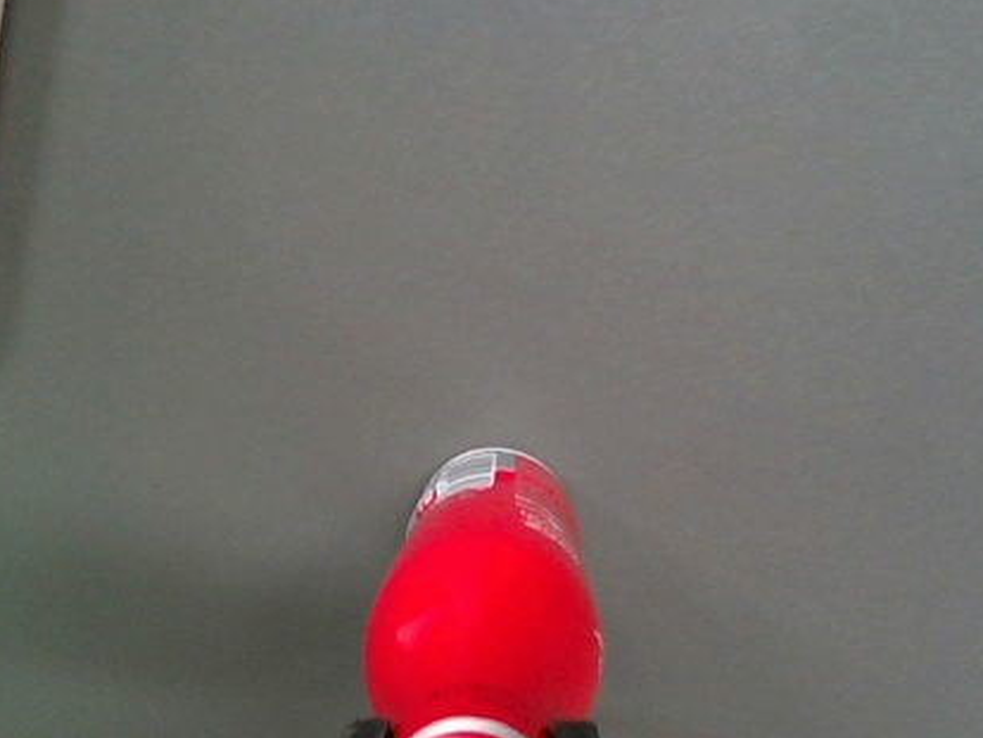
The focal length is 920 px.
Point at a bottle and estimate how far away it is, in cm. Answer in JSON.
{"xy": [485, 646], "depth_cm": 16.0}
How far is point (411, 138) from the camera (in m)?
0.279
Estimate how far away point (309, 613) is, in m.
0.311
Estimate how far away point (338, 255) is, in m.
0.286
